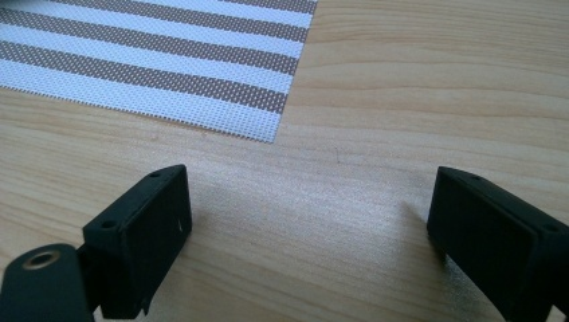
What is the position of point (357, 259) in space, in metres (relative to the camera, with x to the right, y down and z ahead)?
(0.024, 0.032, 0.095)

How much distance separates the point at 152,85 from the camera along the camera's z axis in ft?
0.43

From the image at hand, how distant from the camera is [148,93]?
128mm

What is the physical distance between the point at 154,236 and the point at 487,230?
0.250ft

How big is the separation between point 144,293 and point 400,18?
16.6 centimetres

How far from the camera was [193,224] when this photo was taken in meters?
0.10

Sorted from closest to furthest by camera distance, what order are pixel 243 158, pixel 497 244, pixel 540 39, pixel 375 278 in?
pixel 497 244 → pixel 375 278 → pixel 243 158 → pixel 540 39

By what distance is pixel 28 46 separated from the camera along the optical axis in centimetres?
14.3

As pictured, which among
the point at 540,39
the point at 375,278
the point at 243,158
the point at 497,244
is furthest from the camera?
the point at 540,39

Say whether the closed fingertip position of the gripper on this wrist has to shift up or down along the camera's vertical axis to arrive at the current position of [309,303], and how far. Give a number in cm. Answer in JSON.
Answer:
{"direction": "down", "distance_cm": 3.7}

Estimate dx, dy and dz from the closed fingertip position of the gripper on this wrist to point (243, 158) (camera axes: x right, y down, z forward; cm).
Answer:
(-2.4, -0.7, 0.0)

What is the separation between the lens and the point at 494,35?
0.15 meters

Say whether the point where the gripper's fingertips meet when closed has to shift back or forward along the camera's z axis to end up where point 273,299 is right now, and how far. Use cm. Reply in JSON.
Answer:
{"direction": "back", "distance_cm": 2.3}

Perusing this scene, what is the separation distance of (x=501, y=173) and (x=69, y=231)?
0.518 ft

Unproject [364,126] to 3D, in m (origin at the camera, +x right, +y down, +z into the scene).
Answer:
(0.033, -0.014, 0.120)

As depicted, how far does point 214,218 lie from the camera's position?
10.1 centimetres

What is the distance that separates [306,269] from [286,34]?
112mm

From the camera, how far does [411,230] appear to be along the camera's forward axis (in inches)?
3.92

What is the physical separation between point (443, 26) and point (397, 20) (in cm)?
2.3

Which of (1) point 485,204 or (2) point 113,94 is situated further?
(2) point 113,94

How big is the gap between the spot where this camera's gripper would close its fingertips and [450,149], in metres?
0.06

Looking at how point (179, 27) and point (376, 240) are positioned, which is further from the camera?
point (179, 27)

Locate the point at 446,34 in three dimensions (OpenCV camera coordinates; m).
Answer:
(0.083, -0.065, 0.148)

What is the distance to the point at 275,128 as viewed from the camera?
119 mm

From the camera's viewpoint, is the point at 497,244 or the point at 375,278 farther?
the point at 375,278

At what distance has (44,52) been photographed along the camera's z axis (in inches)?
5.54

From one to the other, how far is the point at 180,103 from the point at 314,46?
0.07m
